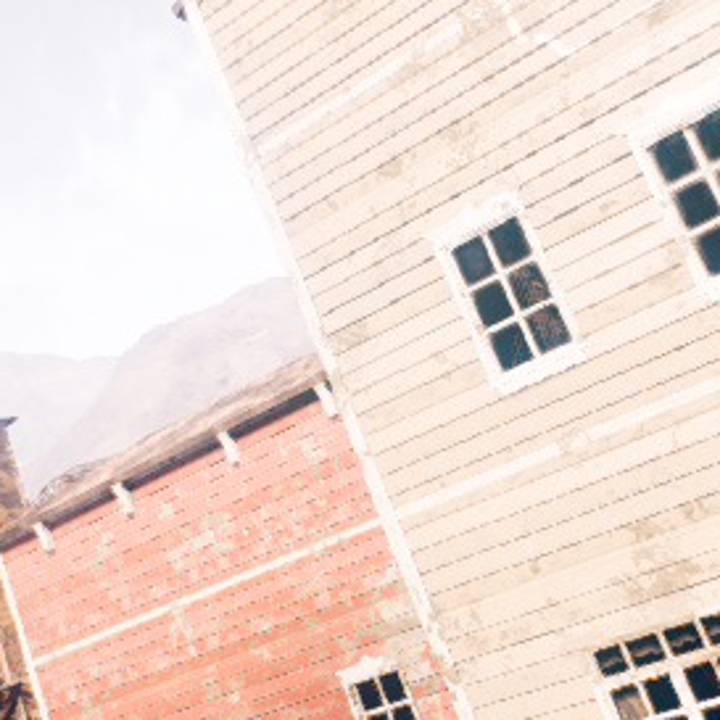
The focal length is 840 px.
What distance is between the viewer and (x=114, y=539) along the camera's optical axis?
13.6 m

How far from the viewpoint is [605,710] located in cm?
728

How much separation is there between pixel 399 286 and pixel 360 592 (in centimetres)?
522

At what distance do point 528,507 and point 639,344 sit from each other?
1.78 m

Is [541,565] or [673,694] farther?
[673,694]

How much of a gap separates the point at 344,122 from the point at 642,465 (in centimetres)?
439

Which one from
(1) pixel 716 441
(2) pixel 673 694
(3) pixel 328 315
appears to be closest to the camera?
(1) pixel 716 441

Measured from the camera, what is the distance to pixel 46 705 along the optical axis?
1426 cm

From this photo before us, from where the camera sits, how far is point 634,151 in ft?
23.3

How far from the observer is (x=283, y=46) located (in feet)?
28.7

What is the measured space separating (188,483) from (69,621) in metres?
3.28

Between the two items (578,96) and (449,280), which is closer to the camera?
(578,96)

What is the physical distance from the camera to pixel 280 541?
12.2 meters

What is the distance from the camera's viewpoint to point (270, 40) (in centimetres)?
884

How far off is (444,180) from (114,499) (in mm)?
8271

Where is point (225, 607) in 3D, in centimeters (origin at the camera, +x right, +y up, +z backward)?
(-192, -360, -1268)

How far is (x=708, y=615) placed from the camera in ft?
23.3

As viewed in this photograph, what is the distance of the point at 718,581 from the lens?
6.89 m

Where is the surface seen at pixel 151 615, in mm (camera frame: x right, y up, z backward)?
(-3124, -3867, -13287)

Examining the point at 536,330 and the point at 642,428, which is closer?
the point at 642,428

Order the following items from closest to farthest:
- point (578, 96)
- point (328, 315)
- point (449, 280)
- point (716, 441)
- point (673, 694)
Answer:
point (716, 441), point (578, 96), point (449, 280), point (328, 315), point (673, 694)

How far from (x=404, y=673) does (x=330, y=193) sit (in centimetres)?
657

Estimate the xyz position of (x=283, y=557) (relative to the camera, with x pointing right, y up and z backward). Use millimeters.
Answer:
(-1044, -2783, -12215)
